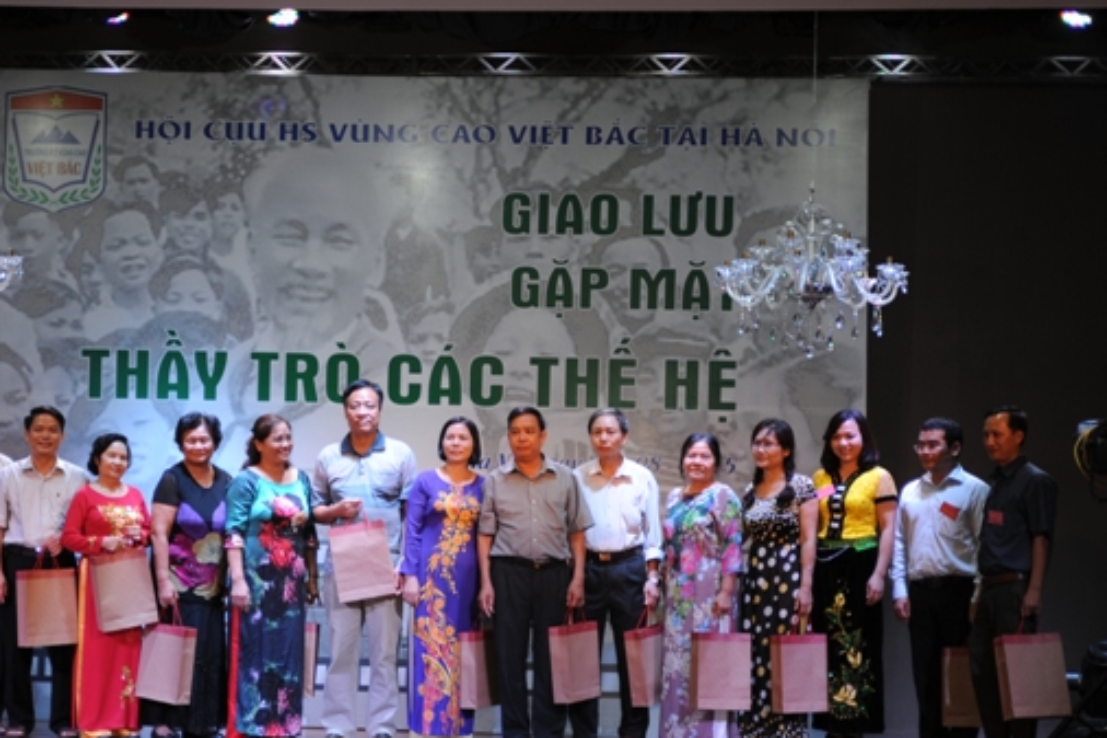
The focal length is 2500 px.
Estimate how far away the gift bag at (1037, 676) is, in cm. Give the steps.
Opposite edges: (1032, 633), (1032, 718)
Actual size ~ 38.9 cm
Size in the image = 718 - 633 = 85 px
Depth = focal length * actual size / size in the image = 2500 * 38.9 / 85 = 1144.1 cm
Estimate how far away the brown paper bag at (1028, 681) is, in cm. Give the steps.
Opposite edges: (1032, 633), (1032, 718)
Actual size ~ 38.9 cm
Size in the image = 718 - 633 = 85 px
Depth = focal length * actual size / size in the image = 2500 * 38.9 / 85 = 1144.1 cm
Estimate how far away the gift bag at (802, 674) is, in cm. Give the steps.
Opposite edges: (798, 634), (798, 714)
Actual size ~ 37.7 cm
Size in the image = 714 - 634 = 80 px
Depth = focal length * actual size / size in the image = 2500 * 37.7 / 80 = 1178.1 cm
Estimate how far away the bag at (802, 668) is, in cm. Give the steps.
Opposite edges: (798, 634), (798, 714)
Actual size ~ 37.7 cm
Size in the image = 714 - 634 = 80 px
Depth = focal length * actual size / size in the image = 2500 * 37.7 / 80 = 1178.1 cm
